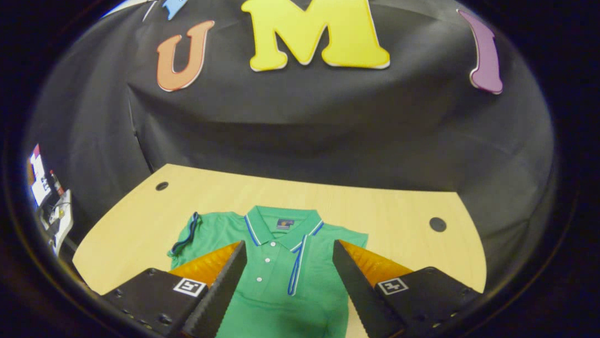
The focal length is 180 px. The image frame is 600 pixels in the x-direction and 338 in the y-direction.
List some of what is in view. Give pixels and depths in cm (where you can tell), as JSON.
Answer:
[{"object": "wooden table", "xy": [403, 240], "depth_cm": 31.6}, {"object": "green polo shirt", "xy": [270, 307]}]

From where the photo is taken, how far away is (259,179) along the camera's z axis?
1.772 ft

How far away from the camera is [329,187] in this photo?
0.503 meters

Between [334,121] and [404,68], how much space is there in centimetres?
24.0

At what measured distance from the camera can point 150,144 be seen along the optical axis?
0.672 meters

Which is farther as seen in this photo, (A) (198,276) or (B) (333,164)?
(B) (333,164)

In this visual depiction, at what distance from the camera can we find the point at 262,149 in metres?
0.550

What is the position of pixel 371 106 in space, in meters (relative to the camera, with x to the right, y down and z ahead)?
(0.170, -0.166, 0.371)

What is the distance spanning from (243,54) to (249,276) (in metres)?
0.589

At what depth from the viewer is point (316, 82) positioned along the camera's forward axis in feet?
1.232

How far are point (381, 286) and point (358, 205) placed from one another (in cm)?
38.3

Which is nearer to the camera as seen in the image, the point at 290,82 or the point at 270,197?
the point at 290,82

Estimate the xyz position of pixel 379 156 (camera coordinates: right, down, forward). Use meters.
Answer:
(0.219, -0.039, 0.452)

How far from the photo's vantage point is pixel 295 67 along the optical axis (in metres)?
0.365

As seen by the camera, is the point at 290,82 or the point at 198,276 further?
the point at 290,82

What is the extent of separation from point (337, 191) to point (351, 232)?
15.5 cm

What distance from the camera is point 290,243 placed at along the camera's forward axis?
0.327 m

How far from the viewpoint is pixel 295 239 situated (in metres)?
0.336
